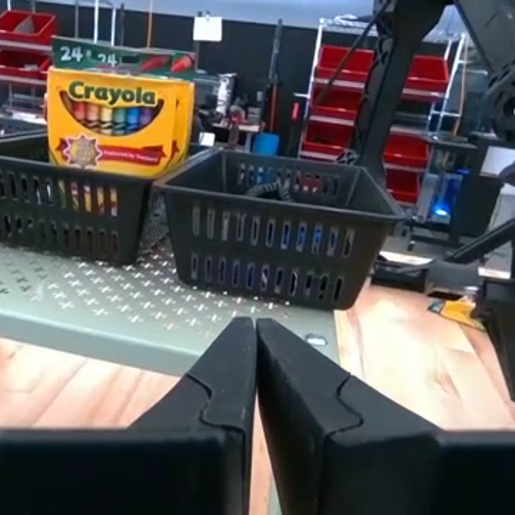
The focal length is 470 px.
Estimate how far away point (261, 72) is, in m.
3.799
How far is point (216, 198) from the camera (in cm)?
20.1
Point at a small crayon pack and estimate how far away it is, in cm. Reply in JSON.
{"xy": [119, 115], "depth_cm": 26.5}
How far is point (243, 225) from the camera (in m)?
0.206
